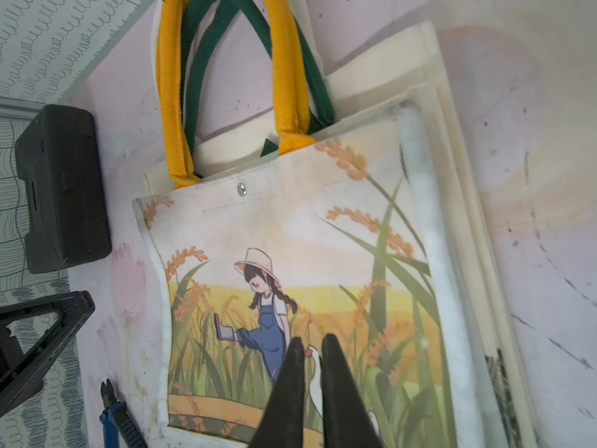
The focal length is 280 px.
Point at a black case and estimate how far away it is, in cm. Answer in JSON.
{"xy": [68, 239], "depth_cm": 40.6}
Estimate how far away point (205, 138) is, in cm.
31.8
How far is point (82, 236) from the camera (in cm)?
42.0
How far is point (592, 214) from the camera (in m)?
0.15
